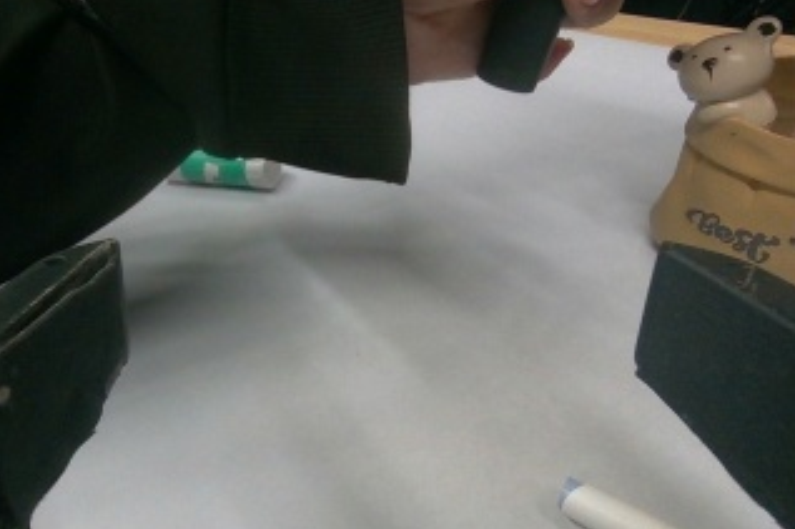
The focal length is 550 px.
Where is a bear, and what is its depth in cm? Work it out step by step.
Location: (723, 66)
Edge pixels: (723, 37), (743, 120)
Size in the image = sqrt((743 - 723)^2 + (120 - 37)^2) = 85 px
True size: about 3.0 cm
Depth = focal length * true size / size in the image = 550 * 3.0 / 85 = 19.4 cm
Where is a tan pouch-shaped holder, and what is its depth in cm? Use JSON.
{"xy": [756, 201], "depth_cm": 19.7}
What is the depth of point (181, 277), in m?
0.318
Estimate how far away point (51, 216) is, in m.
0.195
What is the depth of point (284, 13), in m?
0.167
